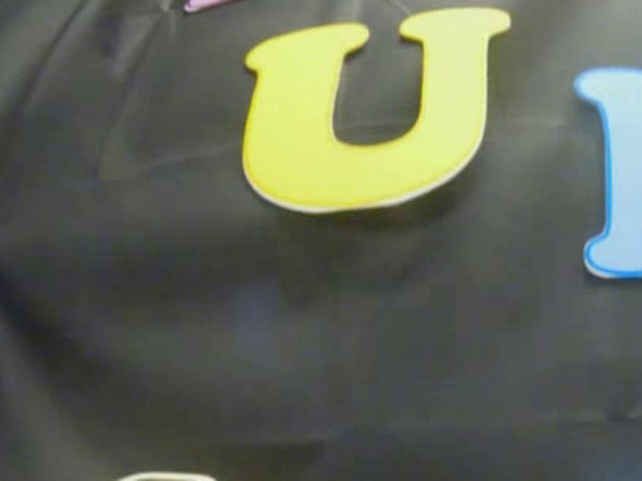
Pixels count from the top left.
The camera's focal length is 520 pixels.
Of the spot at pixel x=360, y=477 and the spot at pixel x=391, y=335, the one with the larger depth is the spot at pixel x=391, y=335.
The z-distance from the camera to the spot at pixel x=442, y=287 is 23.1 in.
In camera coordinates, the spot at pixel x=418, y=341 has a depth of 23.0 in.
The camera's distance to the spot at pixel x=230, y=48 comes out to 30.3 in.
